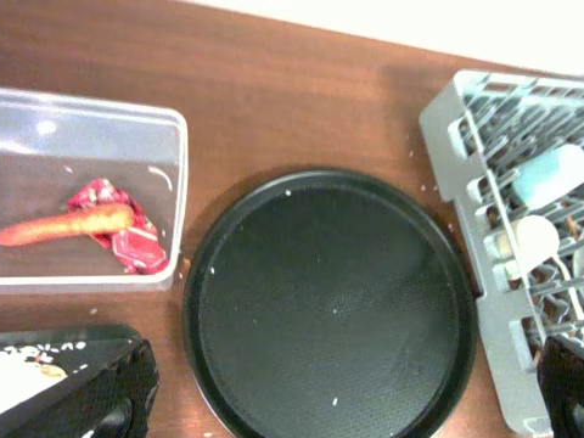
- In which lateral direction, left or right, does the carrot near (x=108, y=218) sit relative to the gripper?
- Left.
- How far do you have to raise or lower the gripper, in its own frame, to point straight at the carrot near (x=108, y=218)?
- Down 11.0cm.
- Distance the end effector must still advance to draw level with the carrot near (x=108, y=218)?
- 30.4cm.
